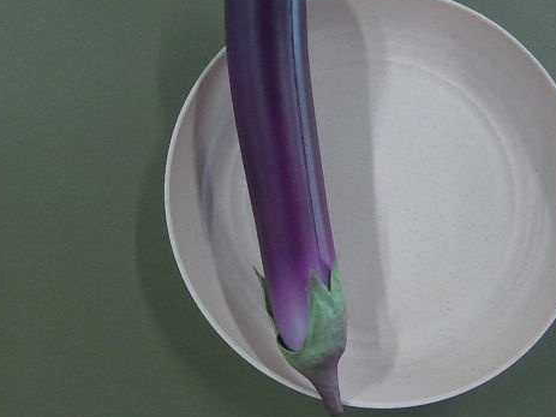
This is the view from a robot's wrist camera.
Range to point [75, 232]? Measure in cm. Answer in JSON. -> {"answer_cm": 32.4}
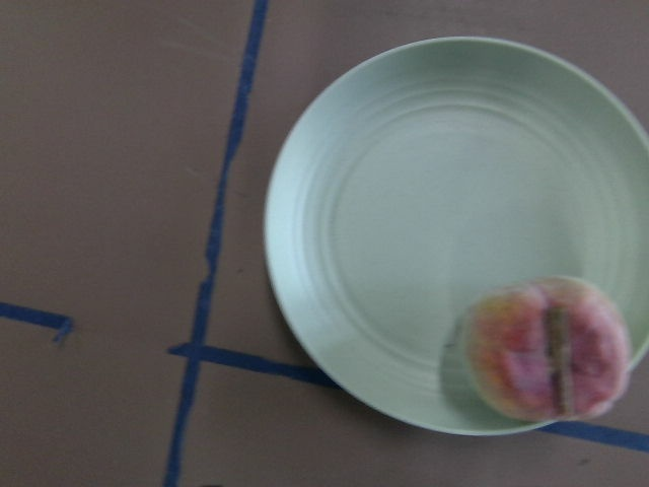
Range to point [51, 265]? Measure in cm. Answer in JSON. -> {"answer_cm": 33.7}
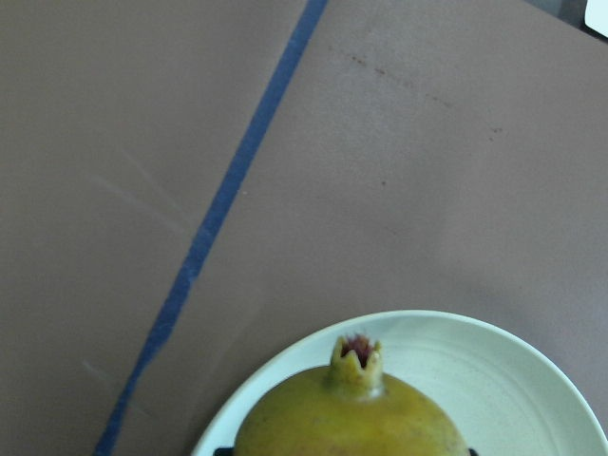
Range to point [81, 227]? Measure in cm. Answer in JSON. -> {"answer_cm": 22.6}
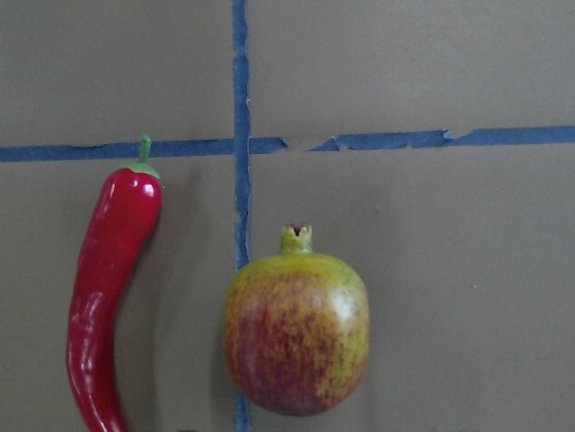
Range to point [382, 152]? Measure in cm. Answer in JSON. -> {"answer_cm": 25.1}
